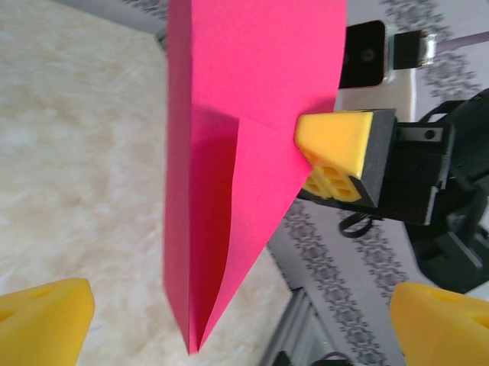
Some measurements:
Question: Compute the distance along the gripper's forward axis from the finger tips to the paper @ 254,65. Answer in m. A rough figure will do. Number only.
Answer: 0.06

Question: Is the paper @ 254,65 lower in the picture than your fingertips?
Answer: no

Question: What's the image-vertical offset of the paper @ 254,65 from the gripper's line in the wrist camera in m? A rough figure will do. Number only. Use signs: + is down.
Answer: -0.06

